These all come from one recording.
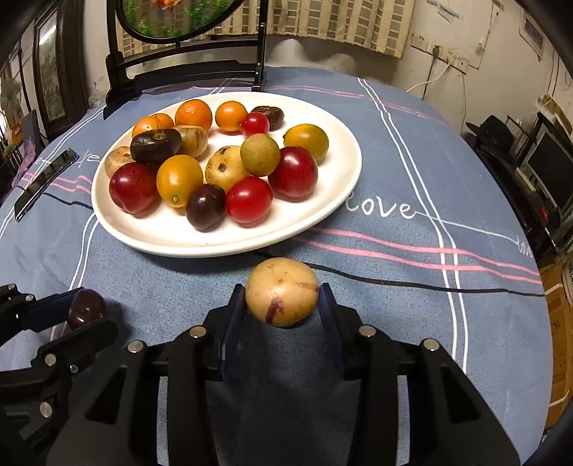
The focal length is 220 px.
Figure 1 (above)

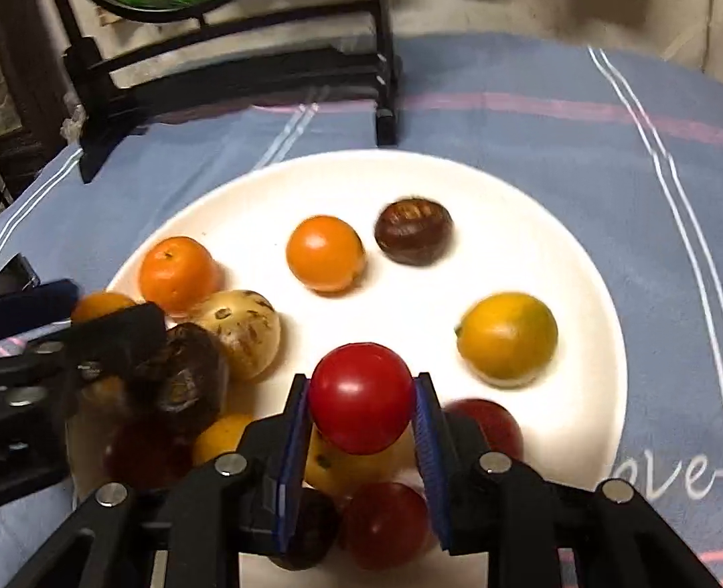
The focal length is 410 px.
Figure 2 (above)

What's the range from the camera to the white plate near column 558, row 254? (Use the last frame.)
176 millimetres.

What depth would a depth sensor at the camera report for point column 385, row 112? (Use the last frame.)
301 millimetres.

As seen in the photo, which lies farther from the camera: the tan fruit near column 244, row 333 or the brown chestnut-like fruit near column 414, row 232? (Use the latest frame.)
The brown chestnut-like fruit.

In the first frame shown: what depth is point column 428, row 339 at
66 millimetres.

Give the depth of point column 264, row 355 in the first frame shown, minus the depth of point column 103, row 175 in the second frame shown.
-252 millimetres.

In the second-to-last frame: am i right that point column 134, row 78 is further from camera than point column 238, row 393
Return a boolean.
True

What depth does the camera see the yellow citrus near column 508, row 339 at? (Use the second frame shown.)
144 millimetres.

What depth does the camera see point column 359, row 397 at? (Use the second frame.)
104 millimetres.

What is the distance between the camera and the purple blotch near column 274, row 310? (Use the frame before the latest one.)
104 millimetres.

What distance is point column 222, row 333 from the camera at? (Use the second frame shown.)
164 millimetres.

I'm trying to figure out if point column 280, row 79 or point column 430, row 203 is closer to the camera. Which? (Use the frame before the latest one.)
Point column 430, row 203.

